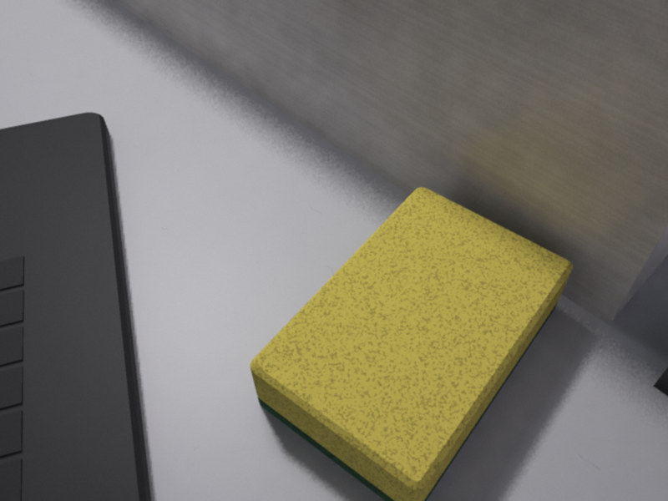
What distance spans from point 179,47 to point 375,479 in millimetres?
299

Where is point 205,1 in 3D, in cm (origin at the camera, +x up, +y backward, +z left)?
(13.7, -35.2, 7.1)

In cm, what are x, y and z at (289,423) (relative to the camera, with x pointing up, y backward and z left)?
(-6.5, -23.9, 1.7)

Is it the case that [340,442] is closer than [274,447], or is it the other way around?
[340,442]

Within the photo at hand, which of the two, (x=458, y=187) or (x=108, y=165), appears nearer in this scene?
(x=458, y=187)

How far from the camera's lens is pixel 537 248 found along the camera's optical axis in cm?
25.6

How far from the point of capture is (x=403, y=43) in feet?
0.853

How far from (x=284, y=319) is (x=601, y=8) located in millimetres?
166

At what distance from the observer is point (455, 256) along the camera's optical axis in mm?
254

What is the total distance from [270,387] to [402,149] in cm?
13.4

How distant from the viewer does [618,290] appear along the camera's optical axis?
0.253m

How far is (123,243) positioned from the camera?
0.991 ft

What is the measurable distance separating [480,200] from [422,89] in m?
0.055

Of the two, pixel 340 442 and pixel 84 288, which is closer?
pixel 340 442

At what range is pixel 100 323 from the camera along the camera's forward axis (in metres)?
0.260

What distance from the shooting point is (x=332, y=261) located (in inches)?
11.52

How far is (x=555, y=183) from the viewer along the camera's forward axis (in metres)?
0.245
